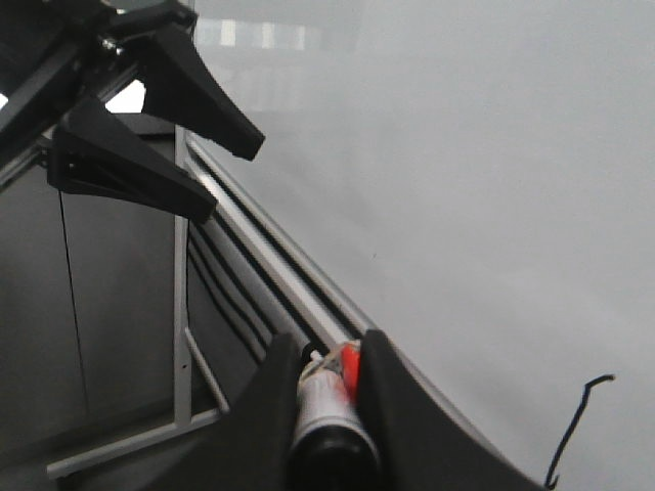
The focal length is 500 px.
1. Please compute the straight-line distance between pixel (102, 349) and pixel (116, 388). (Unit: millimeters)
~121 millimetres
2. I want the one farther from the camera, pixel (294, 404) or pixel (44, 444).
Pixel (44, 444)
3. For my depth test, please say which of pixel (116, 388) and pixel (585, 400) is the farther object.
Pixel (116, 388)
